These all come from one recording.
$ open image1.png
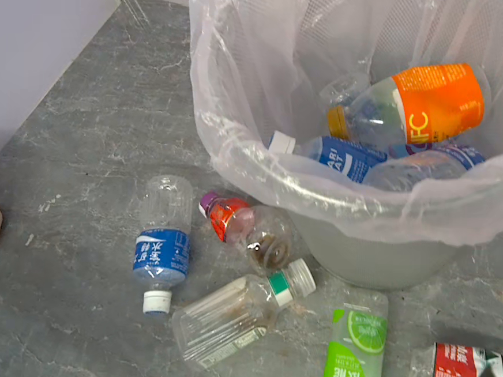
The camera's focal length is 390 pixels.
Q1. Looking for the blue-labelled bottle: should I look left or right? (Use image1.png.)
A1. left

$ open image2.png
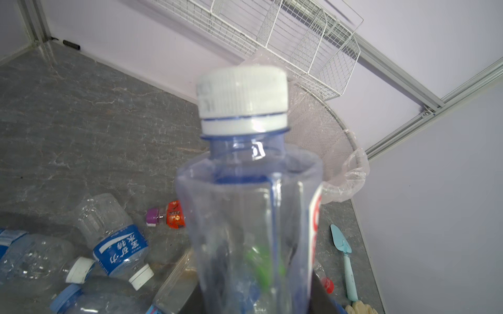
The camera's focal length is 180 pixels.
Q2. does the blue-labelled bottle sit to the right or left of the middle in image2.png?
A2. left

